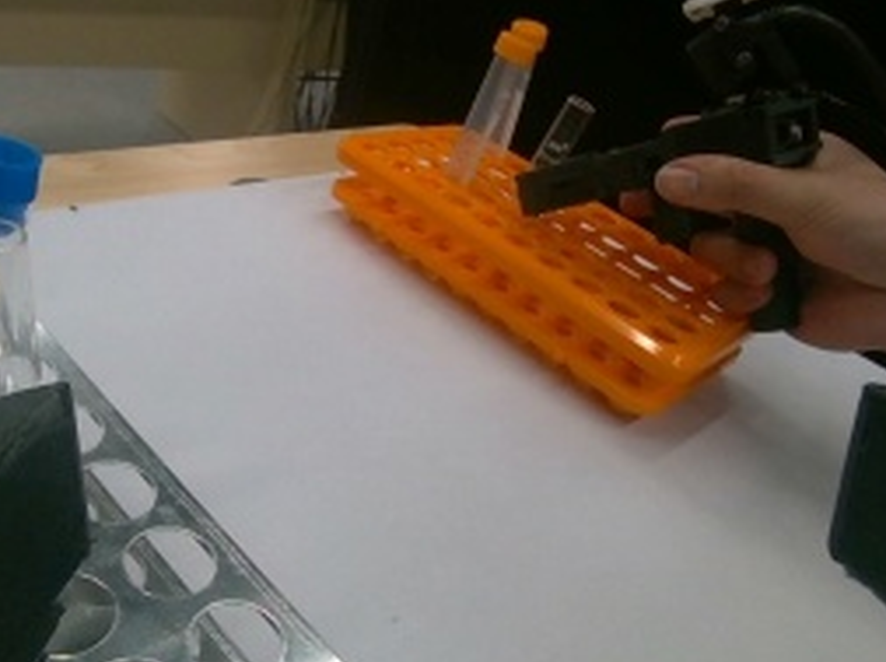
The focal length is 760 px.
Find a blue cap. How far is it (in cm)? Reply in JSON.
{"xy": [5, 159], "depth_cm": 17.6}
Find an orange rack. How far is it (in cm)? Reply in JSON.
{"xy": [565, 274], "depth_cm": 38.5}
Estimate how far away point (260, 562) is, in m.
0.256
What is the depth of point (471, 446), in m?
0.336
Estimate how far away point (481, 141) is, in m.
0.428
